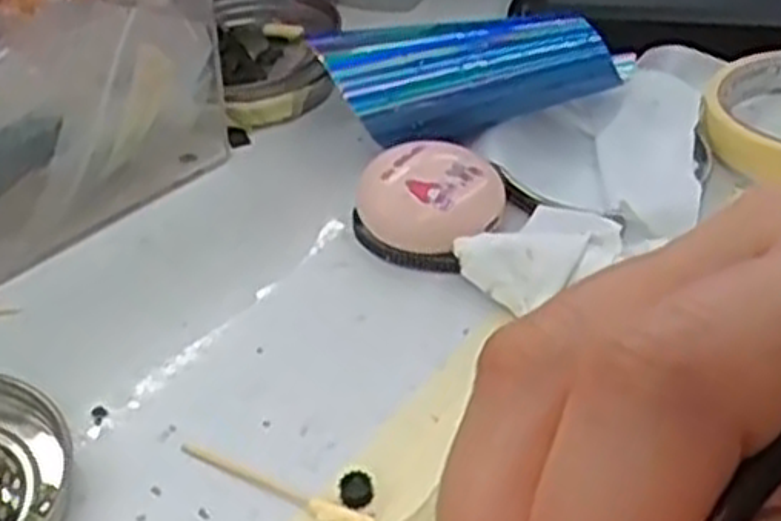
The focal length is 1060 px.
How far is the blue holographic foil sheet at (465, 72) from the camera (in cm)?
38.3
